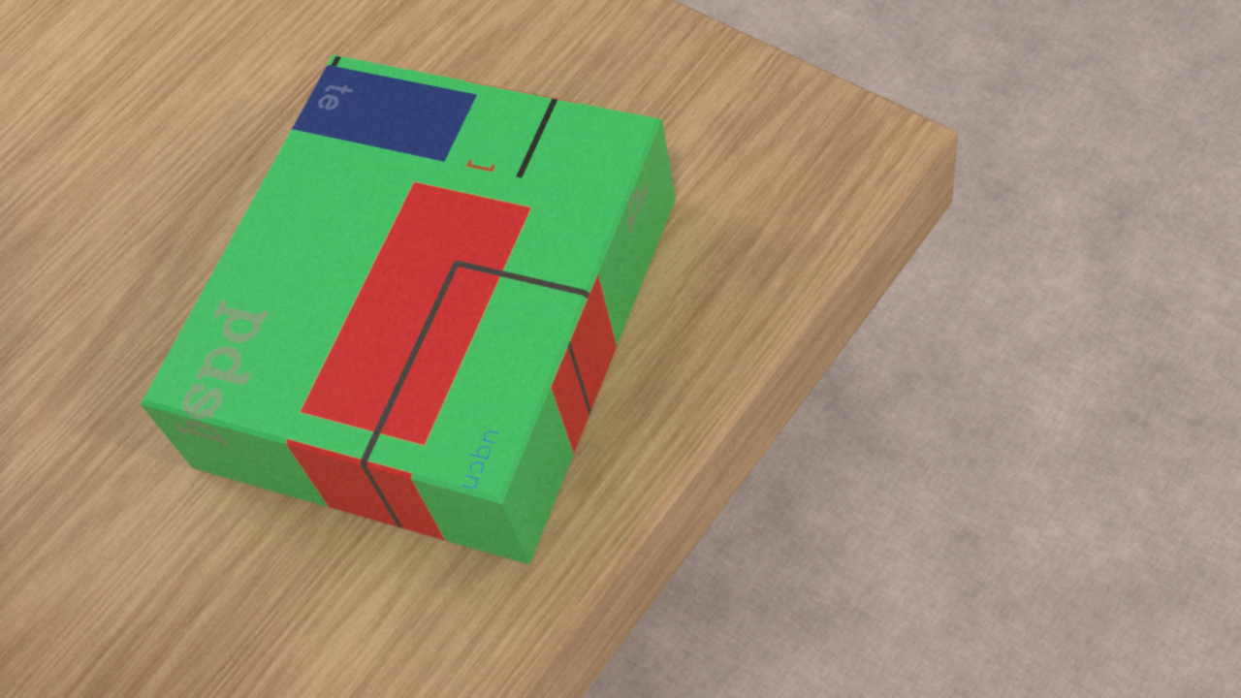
1. Any idea how far the spot at (780,595) is from the box @ (421,303)?
A: 100.3 cm
B: 22.0 cm
C: 47.0 cm
A: 100.3 cm
2. What's farther from the viewpoint: the spot at (459,245) or the spot at (1183,267)?
A: the spot at (459,245)
B: the spot at (1183,267)
B: the spot at (1183,267)
3. Give me the depth of the box @ (421,303).
A: 52.1 cm
B: 29.2 cm
B: 29.2 cm
